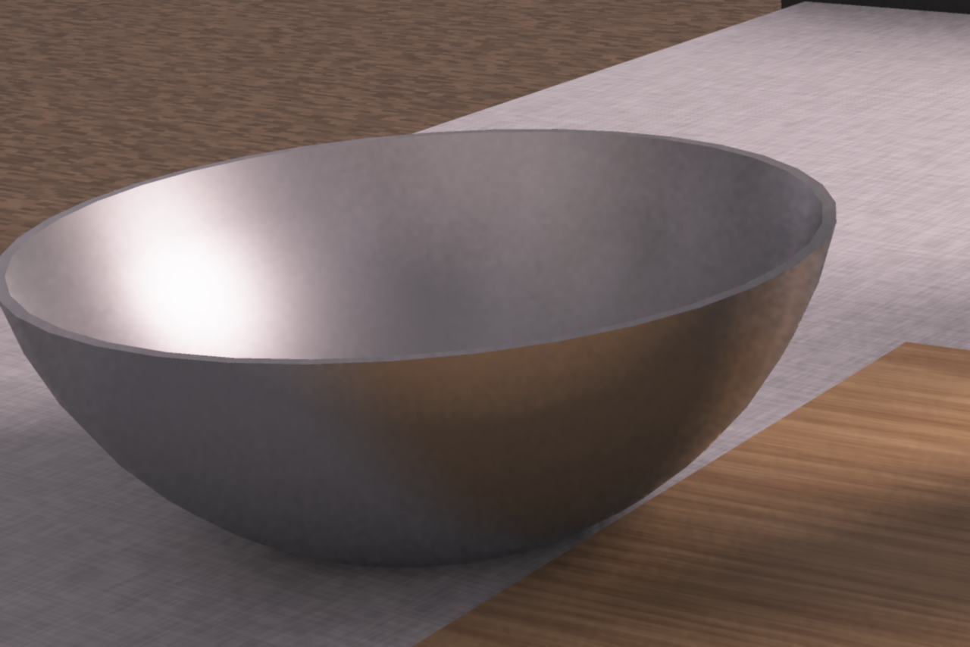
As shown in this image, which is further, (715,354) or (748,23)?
(748,23)

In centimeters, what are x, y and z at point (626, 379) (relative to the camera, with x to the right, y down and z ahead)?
(2.7, 1.1, 54.5)

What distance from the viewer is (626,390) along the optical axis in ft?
1.795

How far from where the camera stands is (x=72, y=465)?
678 millimetres

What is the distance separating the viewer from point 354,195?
701mm

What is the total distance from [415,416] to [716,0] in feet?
14.288

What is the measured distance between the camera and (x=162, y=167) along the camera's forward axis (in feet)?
13.010

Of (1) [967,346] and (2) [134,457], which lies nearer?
(2) [134,457]

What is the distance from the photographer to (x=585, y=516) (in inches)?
22.92

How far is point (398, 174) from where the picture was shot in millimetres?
702

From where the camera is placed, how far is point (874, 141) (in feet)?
3.031

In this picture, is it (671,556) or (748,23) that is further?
(748,23)

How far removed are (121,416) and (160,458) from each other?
0.012 meters

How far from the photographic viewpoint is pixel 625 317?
0.676 metres

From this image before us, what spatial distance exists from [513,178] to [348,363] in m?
0.178

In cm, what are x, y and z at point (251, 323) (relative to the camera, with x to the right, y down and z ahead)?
(-5.7, 0.0, 68.3)

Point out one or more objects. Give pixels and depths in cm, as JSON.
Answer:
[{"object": "bowl", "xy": [414, 287], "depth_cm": 69.7}]
